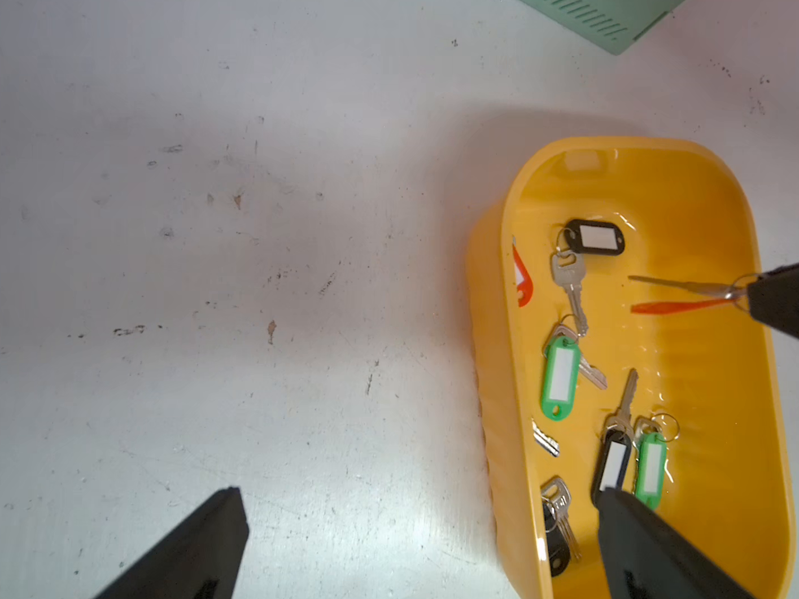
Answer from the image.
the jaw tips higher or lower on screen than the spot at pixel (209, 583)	Higher
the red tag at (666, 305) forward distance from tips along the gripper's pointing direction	16 centimetres
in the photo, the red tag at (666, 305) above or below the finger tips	Above
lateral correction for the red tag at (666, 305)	Right
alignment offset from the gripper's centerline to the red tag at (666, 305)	Right by 17 centimetres and down by 3 centimetres
